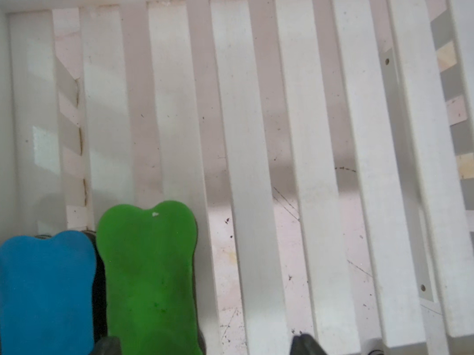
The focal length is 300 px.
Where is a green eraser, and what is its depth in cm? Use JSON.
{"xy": [145, 240], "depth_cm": 11.4}
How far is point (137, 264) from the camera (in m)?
0.112
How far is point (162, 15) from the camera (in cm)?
14.1
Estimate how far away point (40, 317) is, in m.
0.110
